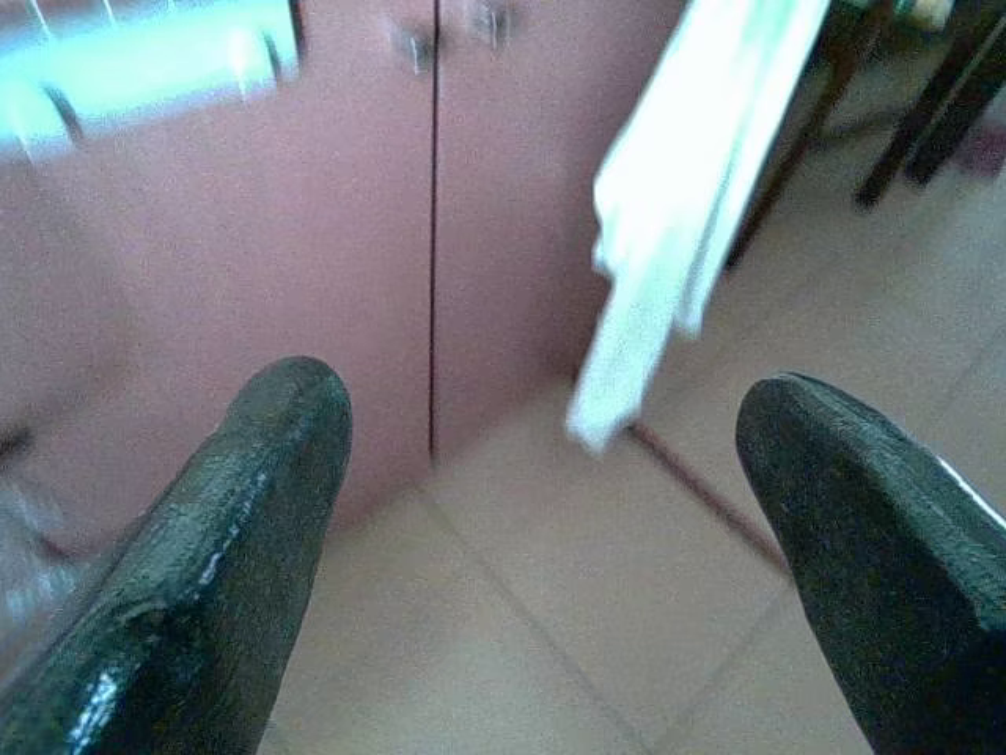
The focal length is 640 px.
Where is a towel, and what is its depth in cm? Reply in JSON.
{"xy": [692, 206], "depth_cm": 54.0}
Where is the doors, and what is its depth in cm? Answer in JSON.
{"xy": [363, 236], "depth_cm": 45.8}
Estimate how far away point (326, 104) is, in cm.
36.1
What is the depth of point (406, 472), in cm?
82.0
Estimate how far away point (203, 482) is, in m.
0.066
